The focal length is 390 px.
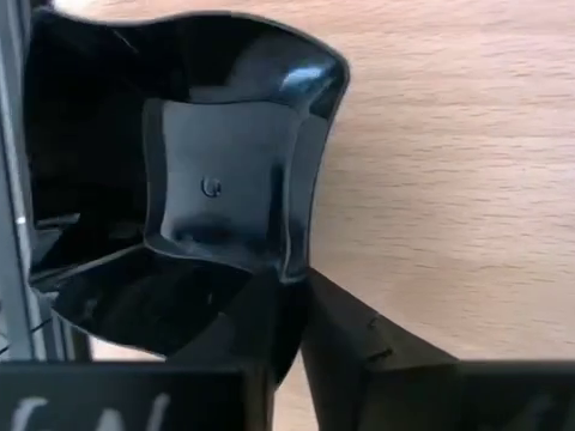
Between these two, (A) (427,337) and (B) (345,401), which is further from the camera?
(A) (427,337)

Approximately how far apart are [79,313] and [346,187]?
0.262ft

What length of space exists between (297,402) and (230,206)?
6.7 cm

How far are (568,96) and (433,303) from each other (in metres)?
0.06

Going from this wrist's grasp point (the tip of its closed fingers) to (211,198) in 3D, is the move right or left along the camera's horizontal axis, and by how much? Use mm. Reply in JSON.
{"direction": "left", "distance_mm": 24}

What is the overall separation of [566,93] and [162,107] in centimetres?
10.6

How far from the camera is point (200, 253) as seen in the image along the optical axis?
0.406 feet

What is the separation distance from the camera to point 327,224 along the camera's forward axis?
0.11 meters

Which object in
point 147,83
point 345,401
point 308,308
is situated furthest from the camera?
point 147,83

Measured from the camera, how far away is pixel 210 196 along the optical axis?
0.395 feet

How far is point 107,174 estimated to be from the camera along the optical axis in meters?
0.12

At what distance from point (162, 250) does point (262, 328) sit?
68mm

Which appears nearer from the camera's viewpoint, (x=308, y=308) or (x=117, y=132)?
(x=308, y=308)

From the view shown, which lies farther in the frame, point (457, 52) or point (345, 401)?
point (457, 52)

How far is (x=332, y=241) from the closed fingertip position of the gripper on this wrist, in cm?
1.8

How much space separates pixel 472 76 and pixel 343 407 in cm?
8.2

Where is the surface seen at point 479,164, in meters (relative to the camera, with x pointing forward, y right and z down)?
(0.101, 0.048, -0.013)

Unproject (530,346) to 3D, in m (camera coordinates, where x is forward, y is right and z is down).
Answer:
(0.105, 0.063, 0.034)

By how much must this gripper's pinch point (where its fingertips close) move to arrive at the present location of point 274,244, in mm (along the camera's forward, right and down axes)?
(7, -4, -11)

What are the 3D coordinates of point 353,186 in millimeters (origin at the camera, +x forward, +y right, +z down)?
(109, 18, -8)

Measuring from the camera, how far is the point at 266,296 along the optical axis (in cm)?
8.4

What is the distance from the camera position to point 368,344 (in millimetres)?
65

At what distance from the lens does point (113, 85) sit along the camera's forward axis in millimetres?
107

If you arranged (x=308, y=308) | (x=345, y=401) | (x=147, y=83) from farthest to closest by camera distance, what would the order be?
(x=147, y=83) > (x=308, y=308) > (x=345, y=401)

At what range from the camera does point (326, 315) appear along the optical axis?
78 mm

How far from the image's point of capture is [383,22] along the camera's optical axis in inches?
3.96
